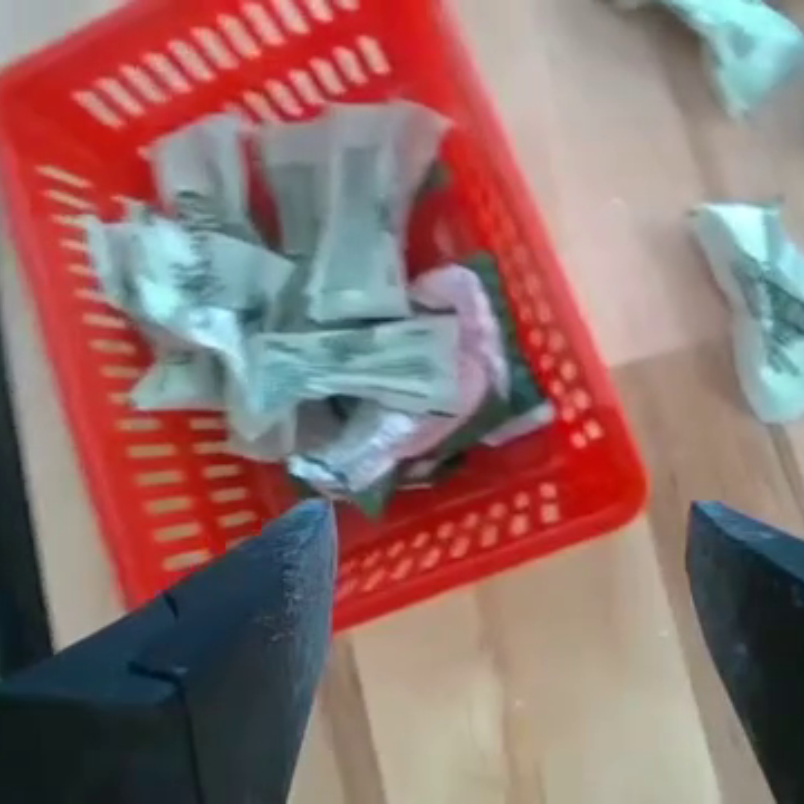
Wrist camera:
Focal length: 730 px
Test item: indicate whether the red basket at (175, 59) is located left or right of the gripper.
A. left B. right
A.
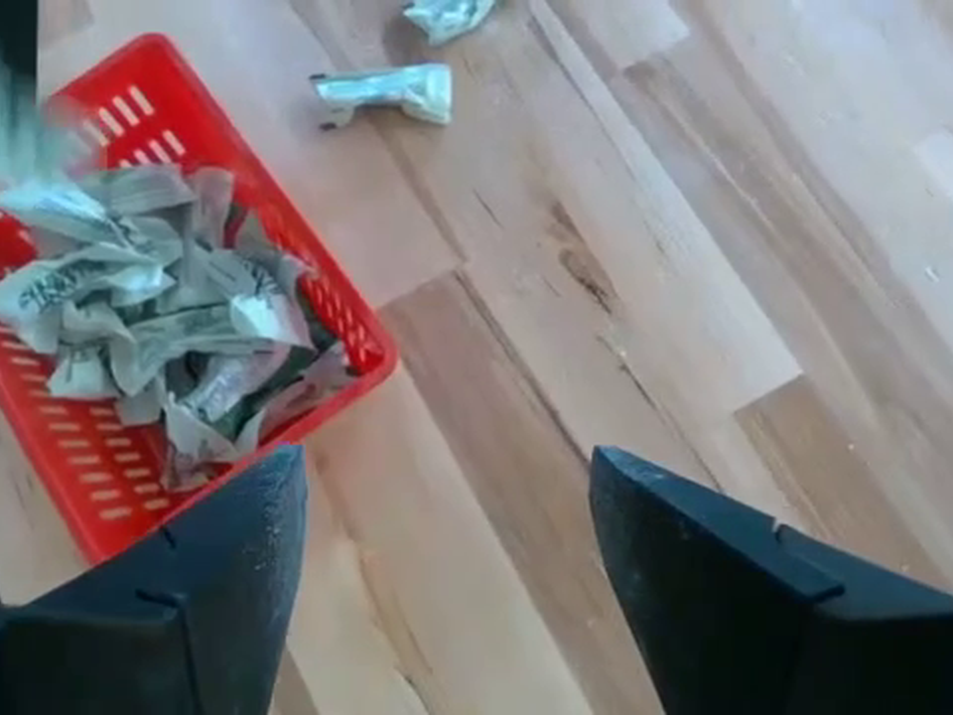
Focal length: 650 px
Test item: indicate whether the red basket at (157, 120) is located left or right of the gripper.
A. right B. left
B.
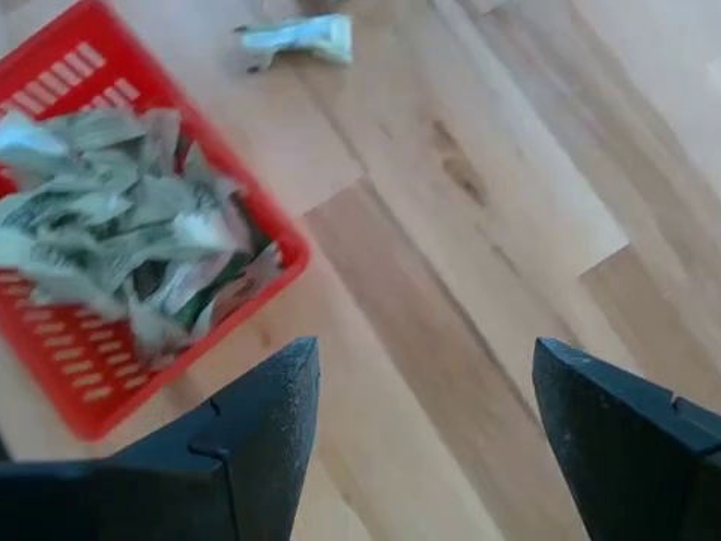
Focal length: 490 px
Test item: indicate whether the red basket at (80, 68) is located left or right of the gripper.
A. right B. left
B.
